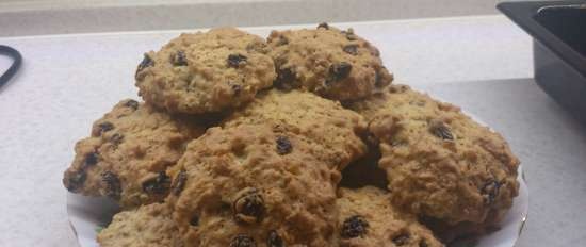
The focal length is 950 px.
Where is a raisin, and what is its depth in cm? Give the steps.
Position in the image: (248, 206)
Edge pixels: (245, 221), (253, 187)
Size in pixels = sqrt((253 - 245)^2 + (221 - 187)^2) = 35 px
Actual size: about 1.3 cm
Depth = focal length * actual size / size in pixels = 950 * 1.3 / 35 = 35.3 cm
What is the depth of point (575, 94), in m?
0.50
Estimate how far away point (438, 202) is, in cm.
38.0
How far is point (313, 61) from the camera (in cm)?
42.8
